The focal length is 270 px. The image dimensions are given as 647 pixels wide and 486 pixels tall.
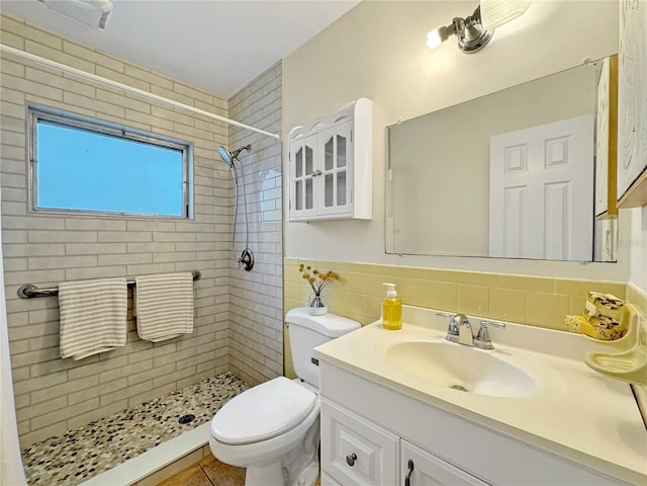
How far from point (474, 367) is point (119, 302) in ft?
6.74

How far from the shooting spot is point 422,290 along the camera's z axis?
45.6 inches

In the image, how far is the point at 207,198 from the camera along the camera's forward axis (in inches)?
89.7

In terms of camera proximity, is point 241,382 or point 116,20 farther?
point 241,382

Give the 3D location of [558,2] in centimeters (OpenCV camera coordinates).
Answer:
(75, -77, 87)

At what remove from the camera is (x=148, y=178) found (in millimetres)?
2078

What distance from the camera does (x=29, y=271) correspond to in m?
1.56

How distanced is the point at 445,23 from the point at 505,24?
0.78 ft

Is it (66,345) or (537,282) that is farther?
(66,345)

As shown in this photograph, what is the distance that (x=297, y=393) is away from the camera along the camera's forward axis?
1305 mm

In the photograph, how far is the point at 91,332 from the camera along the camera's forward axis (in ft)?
5.55

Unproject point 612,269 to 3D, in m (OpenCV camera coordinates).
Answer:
(0.83, 0.08, 0.78)

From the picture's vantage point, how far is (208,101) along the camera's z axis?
2.30 m

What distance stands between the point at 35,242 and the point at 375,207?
6.40 ft

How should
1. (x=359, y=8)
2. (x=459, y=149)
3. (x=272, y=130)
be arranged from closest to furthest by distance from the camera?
(x=459, y=149) → (x=359, y=8) → (x=272, y=130)

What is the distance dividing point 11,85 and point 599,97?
268 centimetres

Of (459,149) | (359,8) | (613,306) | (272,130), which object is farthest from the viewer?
(272,130)

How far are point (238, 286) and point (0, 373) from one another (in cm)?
137

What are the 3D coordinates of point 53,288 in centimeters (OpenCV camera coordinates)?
(-161, 27, 162)

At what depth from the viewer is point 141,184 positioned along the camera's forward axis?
2.04 m

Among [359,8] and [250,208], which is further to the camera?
[250,208]

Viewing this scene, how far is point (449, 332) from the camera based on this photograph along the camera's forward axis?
1.01 metres

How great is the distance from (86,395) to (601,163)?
9.10 ft
